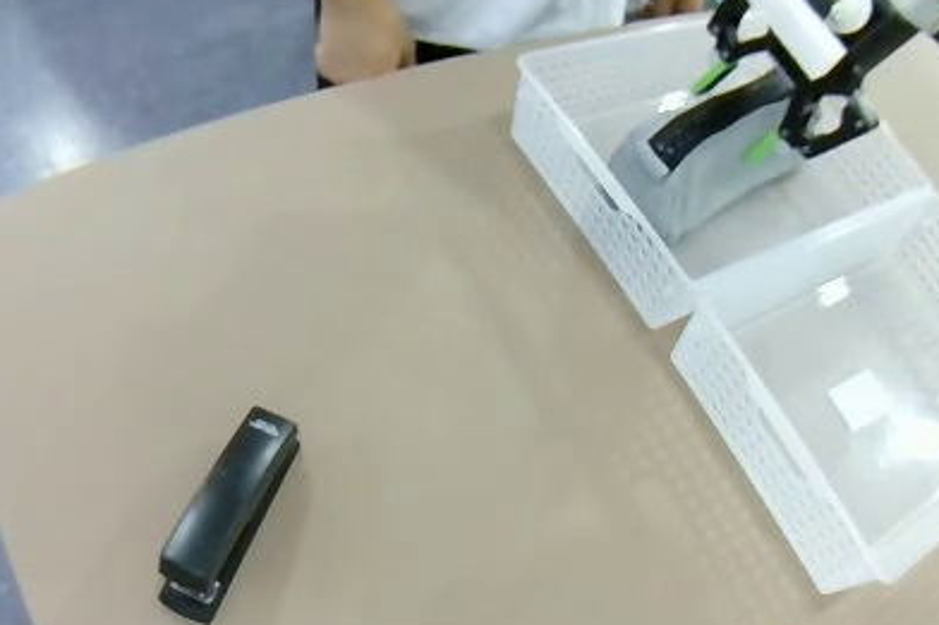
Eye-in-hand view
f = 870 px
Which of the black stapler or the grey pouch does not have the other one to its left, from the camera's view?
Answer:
The black stapler
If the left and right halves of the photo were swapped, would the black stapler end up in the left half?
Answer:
No
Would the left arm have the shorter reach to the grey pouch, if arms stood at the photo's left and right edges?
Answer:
No
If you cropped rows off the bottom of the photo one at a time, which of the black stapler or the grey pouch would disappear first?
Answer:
The black stapler
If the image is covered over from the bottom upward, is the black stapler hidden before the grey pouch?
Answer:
Yes
